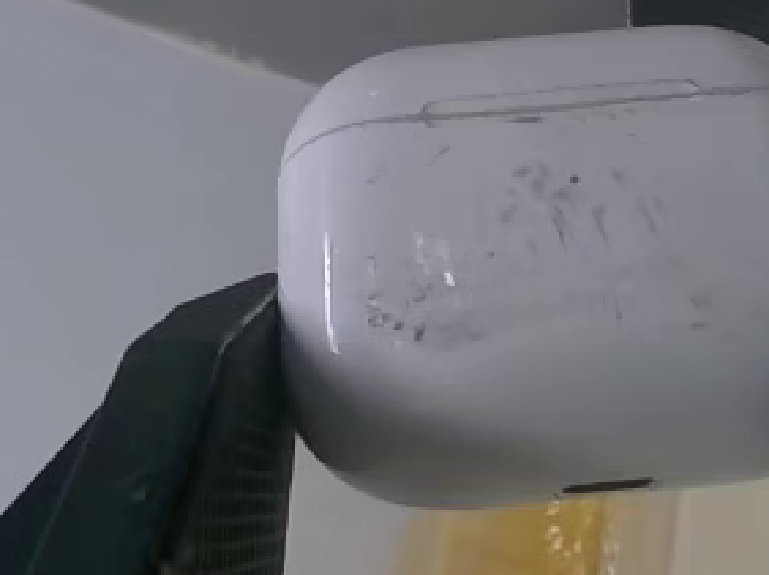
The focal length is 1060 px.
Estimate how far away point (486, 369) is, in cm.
8.5
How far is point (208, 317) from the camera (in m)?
0.091
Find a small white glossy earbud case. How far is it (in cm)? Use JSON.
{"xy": [582, 265], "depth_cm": 8.8}
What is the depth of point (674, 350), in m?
0.085
